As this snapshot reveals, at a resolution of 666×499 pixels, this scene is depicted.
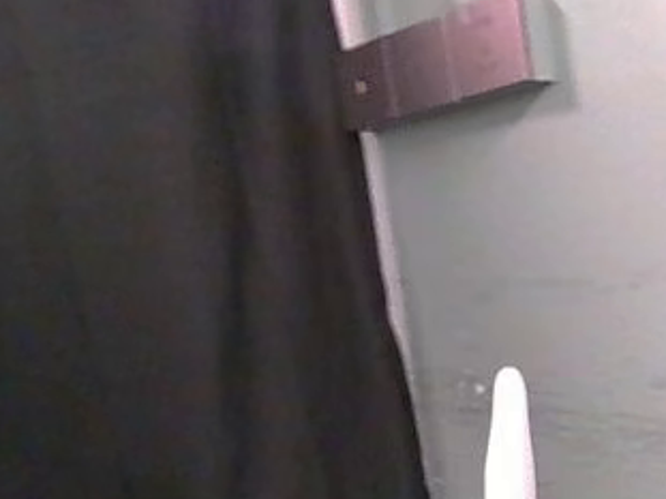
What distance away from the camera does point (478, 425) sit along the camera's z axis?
2.967ft

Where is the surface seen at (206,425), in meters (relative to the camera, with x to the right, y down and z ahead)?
(-0.133, 0.189, 0.936)

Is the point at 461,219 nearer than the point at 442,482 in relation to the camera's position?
Yes

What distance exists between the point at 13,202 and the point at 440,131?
1.402ft

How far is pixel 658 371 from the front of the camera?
722mm

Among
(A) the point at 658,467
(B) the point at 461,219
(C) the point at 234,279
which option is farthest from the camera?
(C) the point at 234,279

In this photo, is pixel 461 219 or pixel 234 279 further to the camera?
pixel 234 279

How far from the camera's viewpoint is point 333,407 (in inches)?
37.62

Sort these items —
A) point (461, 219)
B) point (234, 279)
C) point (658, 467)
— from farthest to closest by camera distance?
1. point (234, 279)
2. point (461, 219)
3. point (658, 467)

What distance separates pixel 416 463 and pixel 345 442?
0.08 meters

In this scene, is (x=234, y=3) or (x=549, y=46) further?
(x=234, y=3)

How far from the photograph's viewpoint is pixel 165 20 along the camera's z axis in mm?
907

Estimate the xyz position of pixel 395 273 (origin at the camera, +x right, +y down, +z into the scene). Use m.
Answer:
(0.073, 0.027, 0.969)

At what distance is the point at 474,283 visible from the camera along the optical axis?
881mm

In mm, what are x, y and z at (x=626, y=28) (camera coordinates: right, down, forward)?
(253, -192, 700)

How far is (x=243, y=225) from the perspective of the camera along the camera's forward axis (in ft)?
3.10

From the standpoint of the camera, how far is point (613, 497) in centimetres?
77.8

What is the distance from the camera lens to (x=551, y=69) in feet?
2.49

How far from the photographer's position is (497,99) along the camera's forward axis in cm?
81.9

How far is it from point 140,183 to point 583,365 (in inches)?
19.17

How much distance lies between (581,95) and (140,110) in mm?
451

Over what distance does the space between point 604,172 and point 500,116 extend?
13.2cm

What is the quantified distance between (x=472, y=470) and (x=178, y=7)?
1.930 feet
